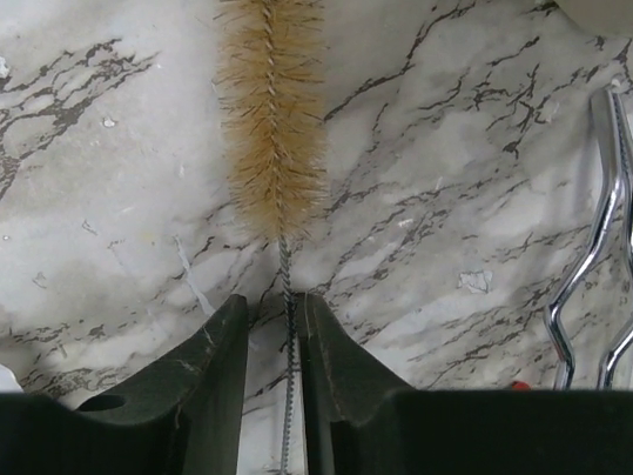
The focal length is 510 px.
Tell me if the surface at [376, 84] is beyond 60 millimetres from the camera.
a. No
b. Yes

b

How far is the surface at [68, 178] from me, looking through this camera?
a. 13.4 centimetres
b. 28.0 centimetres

a

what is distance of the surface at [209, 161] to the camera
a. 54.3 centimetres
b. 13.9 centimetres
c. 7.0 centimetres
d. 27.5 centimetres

b

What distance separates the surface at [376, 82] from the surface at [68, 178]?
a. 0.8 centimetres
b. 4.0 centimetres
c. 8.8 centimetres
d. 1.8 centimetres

c

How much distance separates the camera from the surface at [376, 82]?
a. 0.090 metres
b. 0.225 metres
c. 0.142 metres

c

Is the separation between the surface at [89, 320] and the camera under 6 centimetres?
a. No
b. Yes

a

